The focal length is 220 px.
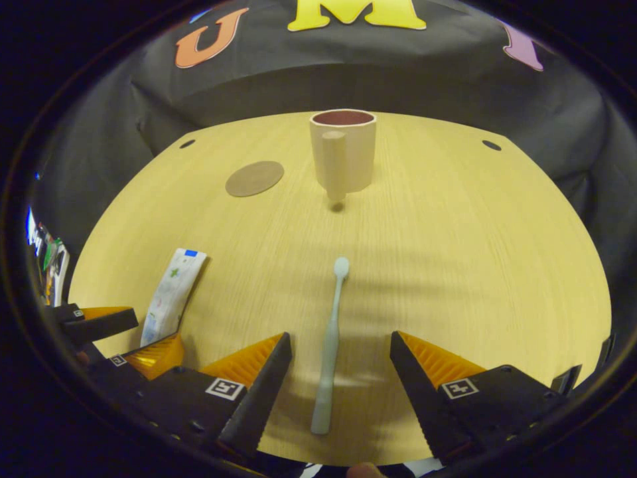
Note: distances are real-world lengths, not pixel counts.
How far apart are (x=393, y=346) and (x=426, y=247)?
120 mm

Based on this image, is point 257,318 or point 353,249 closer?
point 257,318

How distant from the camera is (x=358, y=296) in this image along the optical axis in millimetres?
177

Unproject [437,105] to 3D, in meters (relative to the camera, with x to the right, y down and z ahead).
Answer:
(0.306, -0.423, 0.398)

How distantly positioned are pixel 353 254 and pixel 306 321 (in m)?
0.086

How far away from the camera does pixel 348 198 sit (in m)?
0.257

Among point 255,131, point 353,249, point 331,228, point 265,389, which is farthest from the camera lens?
point 255,131

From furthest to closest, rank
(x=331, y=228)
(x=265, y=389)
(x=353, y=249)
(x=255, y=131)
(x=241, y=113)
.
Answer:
(x=241, y=113), (x=255, y=131), (x=331, y=228), (x=353, y=249), (x=265, y=389)

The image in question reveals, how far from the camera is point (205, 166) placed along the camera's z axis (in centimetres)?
36.5

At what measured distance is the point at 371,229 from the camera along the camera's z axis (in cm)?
22.3

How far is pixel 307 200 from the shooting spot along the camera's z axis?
262mm

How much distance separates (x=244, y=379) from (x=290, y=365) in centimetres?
7.5

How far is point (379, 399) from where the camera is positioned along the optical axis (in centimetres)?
11.5

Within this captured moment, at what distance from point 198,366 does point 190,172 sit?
0.394 metres

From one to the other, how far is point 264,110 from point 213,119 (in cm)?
19.7

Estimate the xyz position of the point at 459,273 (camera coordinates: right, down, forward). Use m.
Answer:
(0.138, 0.039, 0.174)

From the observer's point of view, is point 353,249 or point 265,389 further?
point 353,249

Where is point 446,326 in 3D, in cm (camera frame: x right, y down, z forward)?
(11.0, 8.7, 14.5)

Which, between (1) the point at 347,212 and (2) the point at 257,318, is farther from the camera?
(1) the point at 347,212

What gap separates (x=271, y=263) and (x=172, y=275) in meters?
0.121

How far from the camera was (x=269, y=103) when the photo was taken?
0.499m

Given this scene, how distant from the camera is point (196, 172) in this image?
1.165 feet

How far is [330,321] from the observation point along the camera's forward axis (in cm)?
16.3
